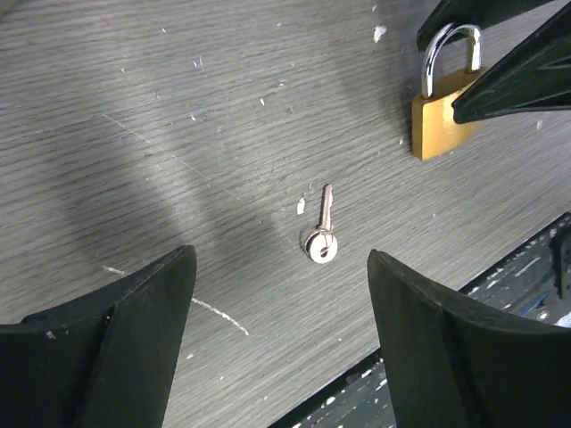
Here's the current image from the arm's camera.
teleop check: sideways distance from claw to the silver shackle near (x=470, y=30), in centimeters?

right by 10.0

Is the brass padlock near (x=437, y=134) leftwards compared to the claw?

No.

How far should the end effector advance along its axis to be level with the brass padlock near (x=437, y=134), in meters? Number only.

0.086

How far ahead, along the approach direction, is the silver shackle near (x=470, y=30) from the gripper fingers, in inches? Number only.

4.4

